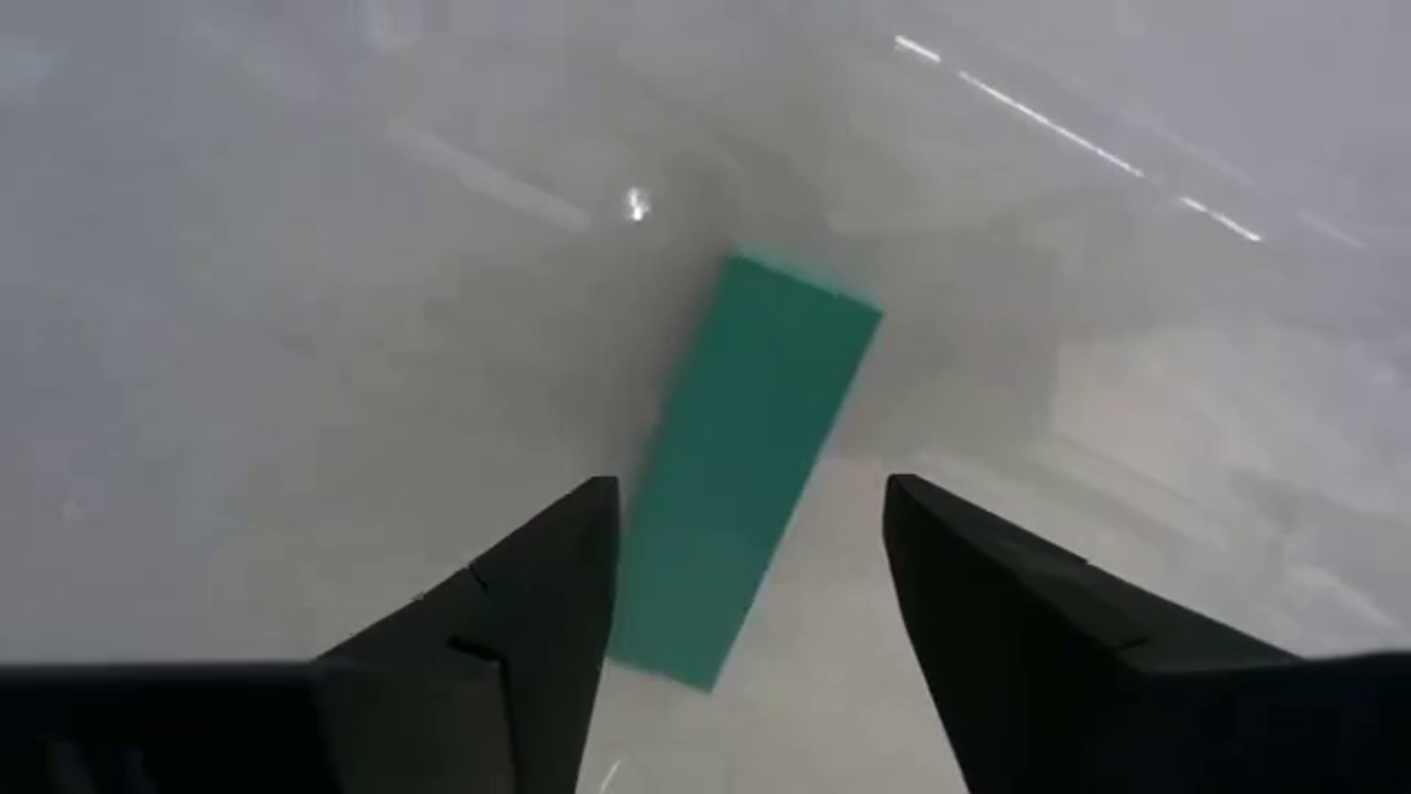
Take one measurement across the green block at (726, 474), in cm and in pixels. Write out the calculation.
Real size: about 2.5 cm
Edge pixels: (653, 443), (795, 504)
Size in pixels = sqrt((795 - 653)^2 + (504 - 443)^2) = 155 px
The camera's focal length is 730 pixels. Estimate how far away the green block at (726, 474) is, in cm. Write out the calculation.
Distance = focal length * real size / size in pixels = 730 * 2.5 / 155 = 11.8 cm
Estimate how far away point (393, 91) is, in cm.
11.8
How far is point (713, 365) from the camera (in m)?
0.114
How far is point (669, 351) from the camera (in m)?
0.128
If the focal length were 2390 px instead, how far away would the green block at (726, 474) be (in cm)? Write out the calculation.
Distance = focal length * real size / size in pixels = 2390 * 2.5 / 155 = 38.5 cm
